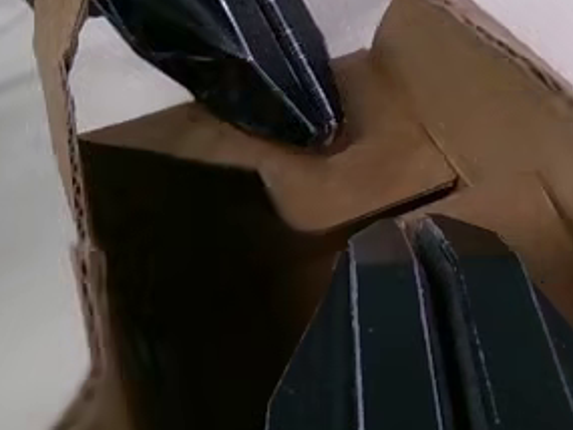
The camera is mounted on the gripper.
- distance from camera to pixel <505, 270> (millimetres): 76
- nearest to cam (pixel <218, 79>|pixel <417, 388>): pixel <417, 388>
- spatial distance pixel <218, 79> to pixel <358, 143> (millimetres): 30
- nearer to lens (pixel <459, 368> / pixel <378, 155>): pixel <459, 368>
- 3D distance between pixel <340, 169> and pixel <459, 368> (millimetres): 87
